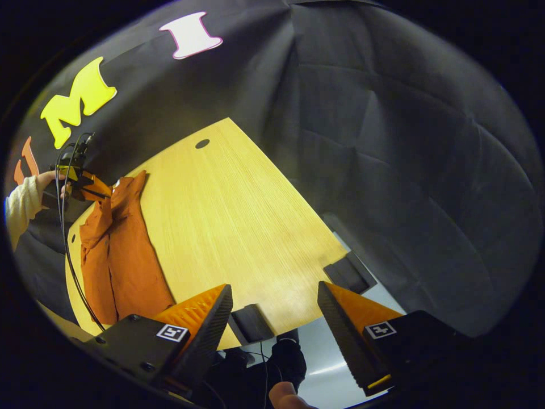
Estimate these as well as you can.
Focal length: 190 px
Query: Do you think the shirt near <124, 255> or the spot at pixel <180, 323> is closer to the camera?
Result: spot at pixel <180, 323>
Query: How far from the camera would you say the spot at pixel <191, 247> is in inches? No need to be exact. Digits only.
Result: 14
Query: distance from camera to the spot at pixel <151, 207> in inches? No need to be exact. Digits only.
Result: 18
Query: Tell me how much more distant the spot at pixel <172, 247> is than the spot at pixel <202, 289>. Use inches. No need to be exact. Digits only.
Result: 3
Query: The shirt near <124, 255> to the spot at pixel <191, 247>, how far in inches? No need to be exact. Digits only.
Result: 9
